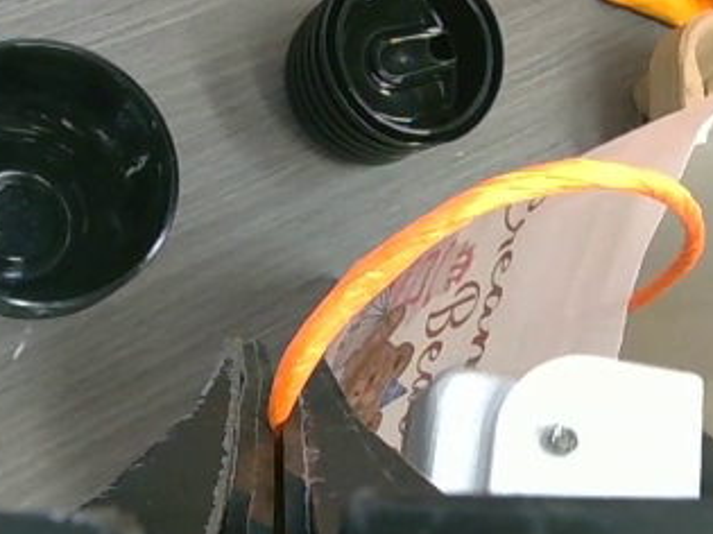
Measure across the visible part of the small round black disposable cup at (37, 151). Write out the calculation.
Actual size ≈ 9.0 cm
Edges: (37, 41), (37, 317)
Size in pixels = 317 - 41 = 276 px
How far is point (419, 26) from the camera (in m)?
0.420
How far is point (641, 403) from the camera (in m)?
0.140
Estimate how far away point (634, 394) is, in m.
0.140
